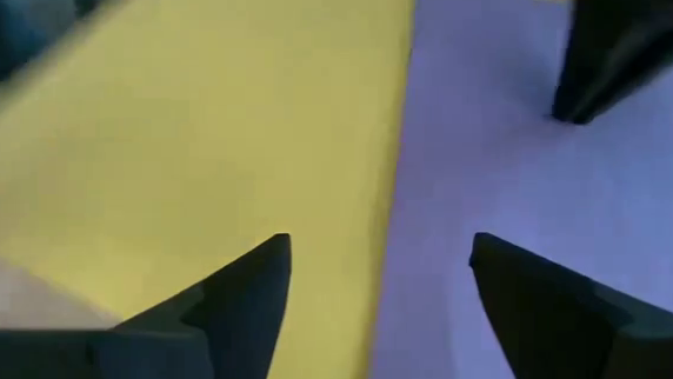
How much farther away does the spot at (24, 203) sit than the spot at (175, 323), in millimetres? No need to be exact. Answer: 102 mm.
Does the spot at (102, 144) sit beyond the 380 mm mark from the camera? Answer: Nope.
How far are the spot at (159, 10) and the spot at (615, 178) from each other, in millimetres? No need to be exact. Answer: 261 mm.
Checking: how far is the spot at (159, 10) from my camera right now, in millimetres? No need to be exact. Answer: 215 mm.
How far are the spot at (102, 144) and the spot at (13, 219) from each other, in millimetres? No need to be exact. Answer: 45 mm.
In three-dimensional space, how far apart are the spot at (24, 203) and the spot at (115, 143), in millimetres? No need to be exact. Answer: 42 mm.
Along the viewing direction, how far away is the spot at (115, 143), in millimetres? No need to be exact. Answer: 177 mm.
